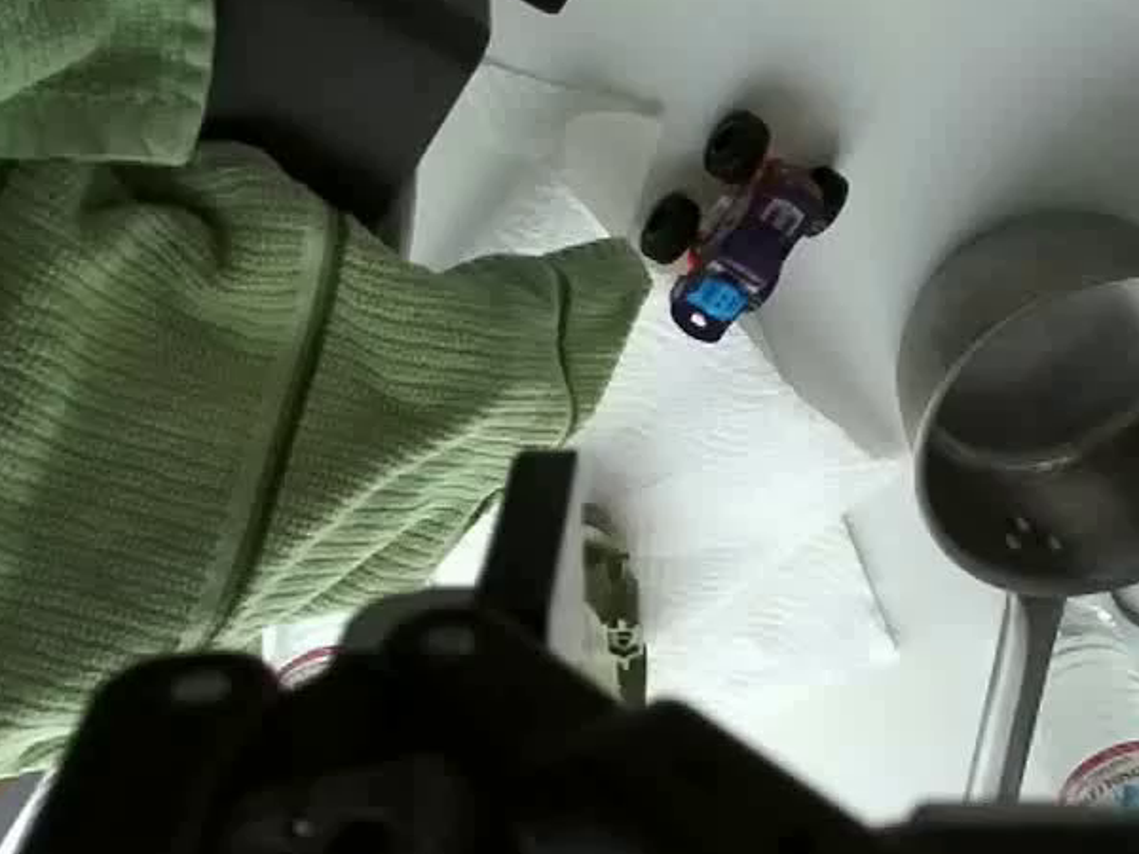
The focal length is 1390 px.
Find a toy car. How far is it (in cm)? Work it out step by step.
Location: (784, 200)
Opposite edges: (670, 311), (784, 162)
Apparent span = √((784 − 670)² + (311 − 162)²) = 188 px
True span ≈ 7.0 cm
Depth = focal length × true span / apparent span = 1390 × 7.0 / 188 = 51.8 cm
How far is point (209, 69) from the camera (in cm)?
29.4
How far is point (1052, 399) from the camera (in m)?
0.622
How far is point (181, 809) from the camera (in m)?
0.094
